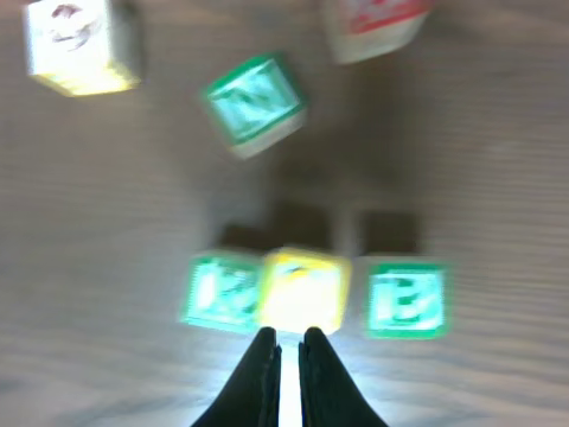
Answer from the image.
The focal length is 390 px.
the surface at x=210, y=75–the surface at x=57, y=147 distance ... 8 cm
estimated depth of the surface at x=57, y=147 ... 19 cm
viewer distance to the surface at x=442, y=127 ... 18 cm
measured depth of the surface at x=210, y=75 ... 19 cm
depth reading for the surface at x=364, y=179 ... 18 cm
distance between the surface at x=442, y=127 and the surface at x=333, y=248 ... 8 cm
